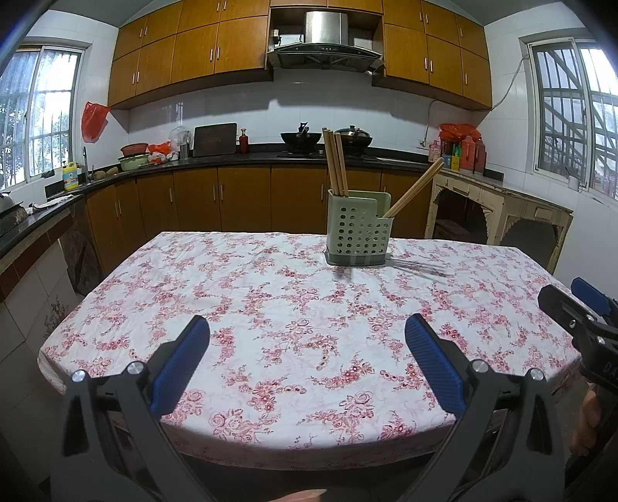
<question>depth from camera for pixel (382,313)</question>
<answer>34.9 cm or so.</answer>
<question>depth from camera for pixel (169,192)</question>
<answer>154.3 cm or so.</answer>
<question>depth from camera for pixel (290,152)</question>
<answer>172.4 cm or so.</answer>
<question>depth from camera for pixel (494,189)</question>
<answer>83.6 cm or so.</answer>
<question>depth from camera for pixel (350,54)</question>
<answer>125.7 cm or so.</answer>
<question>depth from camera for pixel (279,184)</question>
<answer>154.9 cm or so.</answer>
